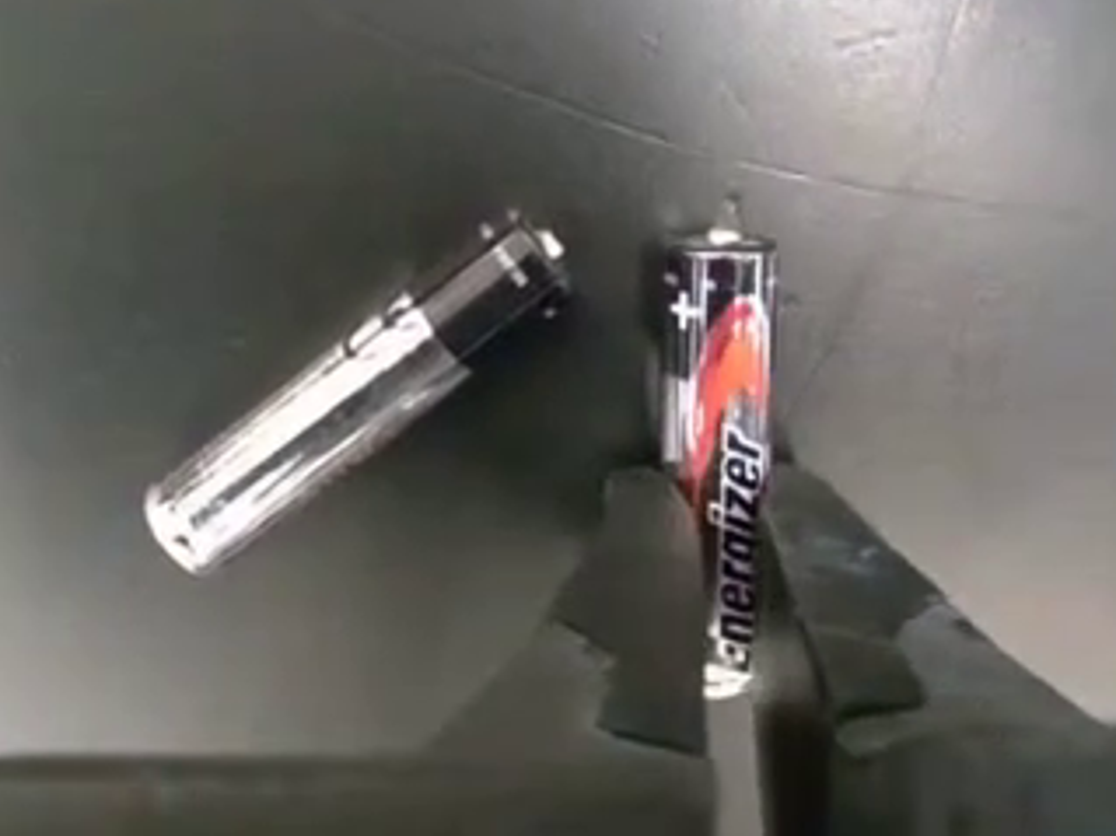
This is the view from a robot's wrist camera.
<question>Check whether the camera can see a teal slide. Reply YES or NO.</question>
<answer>NO</answer>
